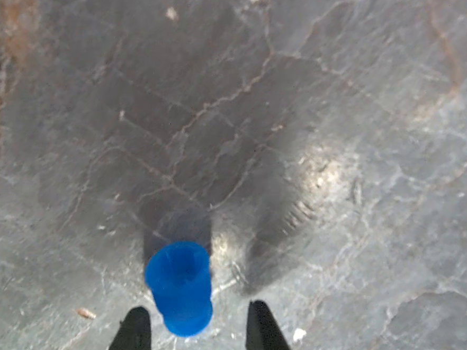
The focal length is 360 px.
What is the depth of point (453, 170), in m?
0.09
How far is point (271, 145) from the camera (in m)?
0.09
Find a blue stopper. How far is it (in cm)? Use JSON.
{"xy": [179, 266], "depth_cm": 9.6}
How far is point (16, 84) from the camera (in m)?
0.09
